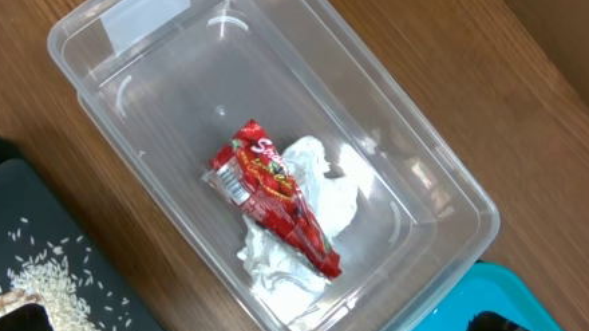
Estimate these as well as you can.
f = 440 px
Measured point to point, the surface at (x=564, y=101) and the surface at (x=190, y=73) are 40 cm apart.
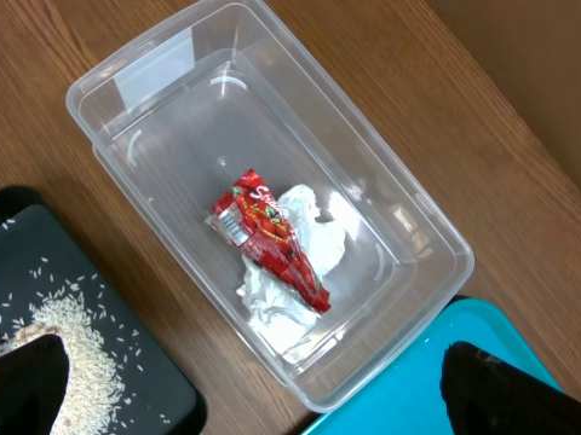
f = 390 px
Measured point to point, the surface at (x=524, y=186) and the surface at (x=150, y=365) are 46 cm apart.
